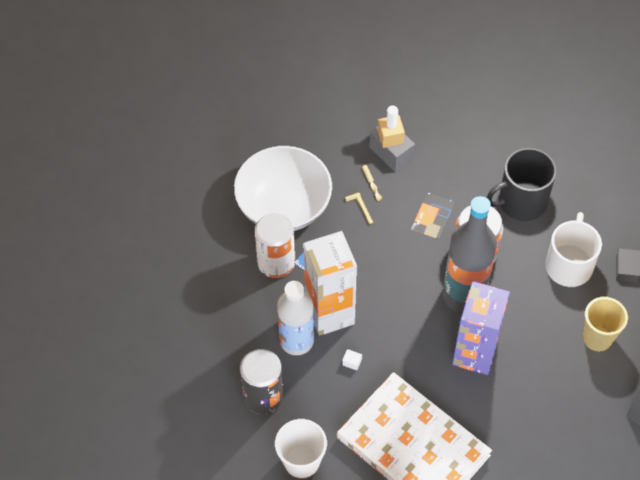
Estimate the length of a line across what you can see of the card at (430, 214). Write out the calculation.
True size ≈ 5.1 cm
Opposite edges: (420, 210), (446, 221)
Size in pixels = √((446 − 420)² + (221 − 210)²) = 28 px
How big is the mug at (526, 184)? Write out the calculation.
True size ≈ 13.3 cm
Opposite edges: (509, 216), (544, 152)
Size in pixels = √((544 − 509)² + (216 − 152)²) = 73 px
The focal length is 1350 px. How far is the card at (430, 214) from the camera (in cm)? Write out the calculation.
Distance = focal length × true size / size in pixels = 1350 × 5.1 / 28 = 245.9 cm
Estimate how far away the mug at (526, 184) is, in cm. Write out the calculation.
Distance = focal length × true size / size in pixels = 1350 × 13.3 / 73 = 246.0 cm
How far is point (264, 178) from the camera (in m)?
2.493
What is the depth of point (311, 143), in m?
2.549
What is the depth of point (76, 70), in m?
2.639
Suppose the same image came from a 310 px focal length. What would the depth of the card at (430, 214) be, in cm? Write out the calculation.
Distance = focal length × true size / size in pixels = 310 × 5.1 / 28 = 56.5 cm
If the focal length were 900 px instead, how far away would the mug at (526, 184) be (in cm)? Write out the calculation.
Distance = focal length × true size / size in pixels = 900 × 13.3 / 73 = 164.0 cm
